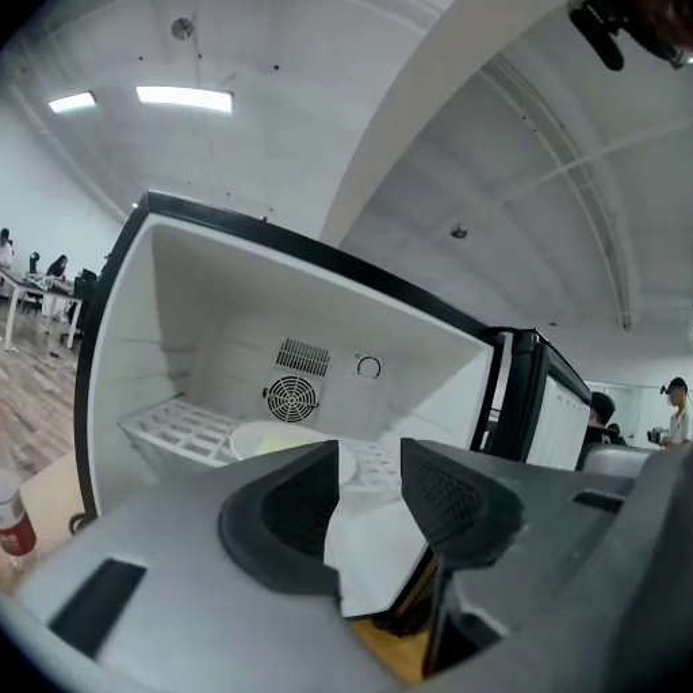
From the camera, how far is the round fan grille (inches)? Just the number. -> 12.9
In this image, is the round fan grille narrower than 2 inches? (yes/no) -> no
